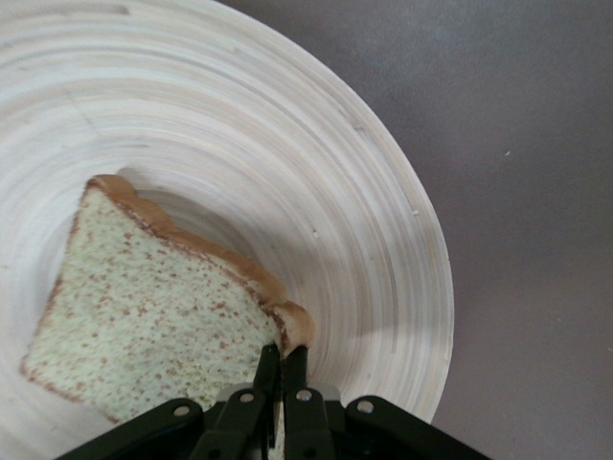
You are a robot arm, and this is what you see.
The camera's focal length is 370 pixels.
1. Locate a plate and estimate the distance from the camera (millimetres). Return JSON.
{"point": [383, 241], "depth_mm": 162}
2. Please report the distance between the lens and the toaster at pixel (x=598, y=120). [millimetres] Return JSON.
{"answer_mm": null}
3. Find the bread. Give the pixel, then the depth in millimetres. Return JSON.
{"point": [158, 316], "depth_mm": 172}
